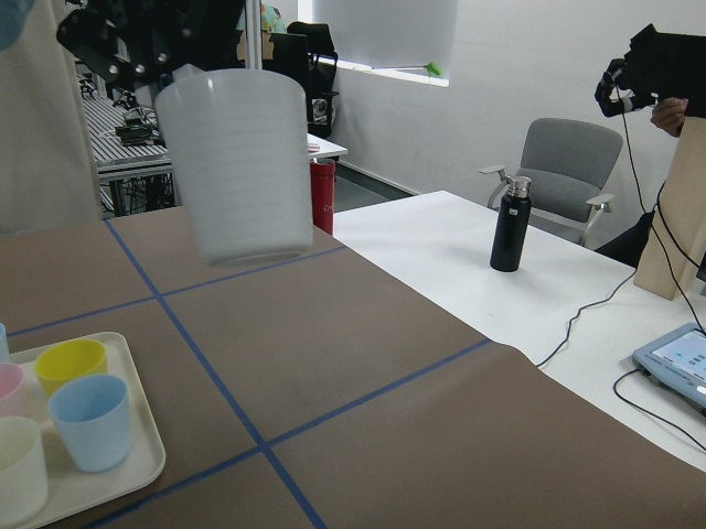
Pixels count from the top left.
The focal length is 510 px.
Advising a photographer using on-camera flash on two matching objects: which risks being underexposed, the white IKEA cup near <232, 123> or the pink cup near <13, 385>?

The pink cup

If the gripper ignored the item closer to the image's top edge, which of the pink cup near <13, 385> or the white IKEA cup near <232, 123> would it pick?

The pink cup

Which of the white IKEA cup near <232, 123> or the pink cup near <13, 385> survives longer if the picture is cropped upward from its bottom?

The white IKEA cup

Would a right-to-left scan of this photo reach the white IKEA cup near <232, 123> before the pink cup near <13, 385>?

Yes

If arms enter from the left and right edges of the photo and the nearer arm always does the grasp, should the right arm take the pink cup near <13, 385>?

No

